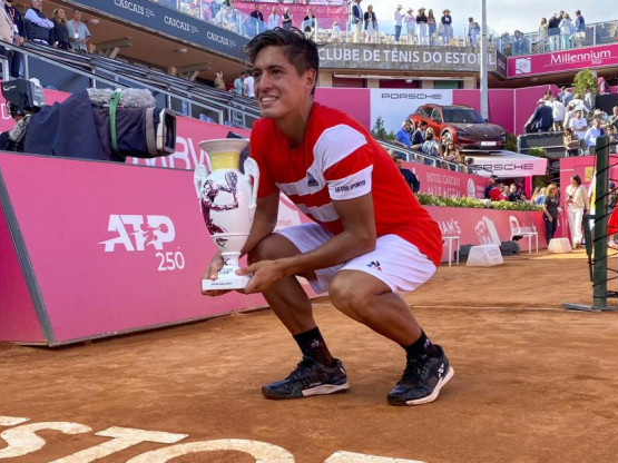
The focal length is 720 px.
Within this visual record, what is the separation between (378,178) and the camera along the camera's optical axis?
3.12m

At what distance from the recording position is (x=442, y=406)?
2.88 meters

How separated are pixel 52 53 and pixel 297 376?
10.1 m

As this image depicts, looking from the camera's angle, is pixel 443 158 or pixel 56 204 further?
pixel 443 158

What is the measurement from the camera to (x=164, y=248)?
5517 millimetres

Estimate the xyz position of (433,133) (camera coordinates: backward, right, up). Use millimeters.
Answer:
(-25330, 4335, 3429)

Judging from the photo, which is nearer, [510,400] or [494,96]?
[510,400]

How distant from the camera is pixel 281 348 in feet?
14.3

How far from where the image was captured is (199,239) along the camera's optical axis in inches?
234

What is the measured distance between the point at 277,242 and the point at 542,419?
1.29m

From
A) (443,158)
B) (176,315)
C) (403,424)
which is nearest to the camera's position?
(403,424)

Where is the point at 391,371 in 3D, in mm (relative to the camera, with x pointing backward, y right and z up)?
(-3623, 410, -697)

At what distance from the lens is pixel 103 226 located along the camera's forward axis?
5017 millimetres

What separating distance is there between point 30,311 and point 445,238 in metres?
9.42

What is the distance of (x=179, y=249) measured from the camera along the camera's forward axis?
18.6 feet

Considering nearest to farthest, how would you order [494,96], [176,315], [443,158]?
[176,315] → [443,158] → [494,96]

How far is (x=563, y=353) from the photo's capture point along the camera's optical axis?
3.99m

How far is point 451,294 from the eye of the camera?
7.83m

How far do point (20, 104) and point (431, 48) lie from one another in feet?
109

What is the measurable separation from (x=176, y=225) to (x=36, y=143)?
122 centimetres

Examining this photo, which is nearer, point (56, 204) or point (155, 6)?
point (56, 204)

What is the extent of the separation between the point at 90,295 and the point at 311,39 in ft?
8.57

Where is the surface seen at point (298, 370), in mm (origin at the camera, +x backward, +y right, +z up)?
(-3184, -44, -610)
